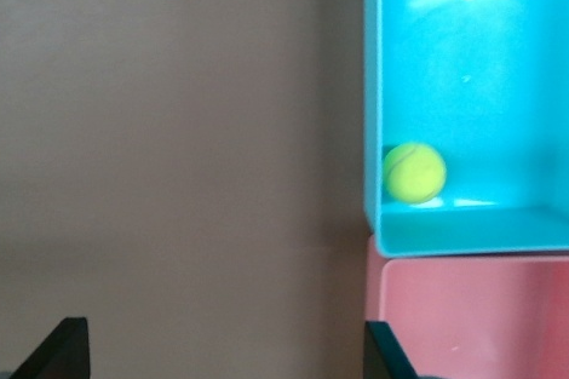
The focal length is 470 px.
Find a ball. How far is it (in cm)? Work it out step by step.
Location: (413, 173)
Edges: (414, 143), (414, 205)
Apparent size = 205 - 143 = 62 px
Actual size ~ 6.4 cm
Depth = focal length * actual size / apparent size = 470 * 6.4 / 62 = 48.5 cm
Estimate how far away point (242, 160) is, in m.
0.533
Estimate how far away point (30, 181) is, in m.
0.539
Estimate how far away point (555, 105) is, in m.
0.521
